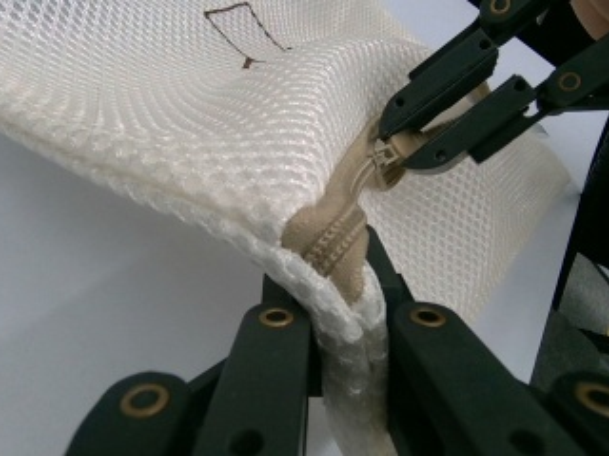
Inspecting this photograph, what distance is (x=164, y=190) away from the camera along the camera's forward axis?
0.080 meters

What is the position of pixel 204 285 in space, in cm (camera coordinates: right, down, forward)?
(-3.1, 1.8, 12.6)

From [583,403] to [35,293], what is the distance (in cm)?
11.6

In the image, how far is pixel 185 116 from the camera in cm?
12.6

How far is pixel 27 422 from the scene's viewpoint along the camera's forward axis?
0.290 feet

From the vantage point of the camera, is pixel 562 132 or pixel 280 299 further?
pixel 562 132

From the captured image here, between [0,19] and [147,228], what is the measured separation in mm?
79

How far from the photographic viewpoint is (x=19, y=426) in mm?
87

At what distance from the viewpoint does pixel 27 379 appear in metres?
0.093

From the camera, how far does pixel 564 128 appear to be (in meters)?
0.330

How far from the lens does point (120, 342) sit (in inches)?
4.18

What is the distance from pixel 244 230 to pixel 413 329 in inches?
1.33

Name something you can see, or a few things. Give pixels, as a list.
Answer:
- beige zipper tape [330, 236]

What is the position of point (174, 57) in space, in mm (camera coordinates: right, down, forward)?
(-54, -70, 167)

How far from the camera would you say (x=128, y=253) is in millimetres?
120

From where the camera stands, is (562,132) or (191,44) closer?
(191,44)

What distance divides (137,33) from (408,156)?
117 mm

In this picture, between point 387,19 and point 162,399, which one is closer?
point 162,399
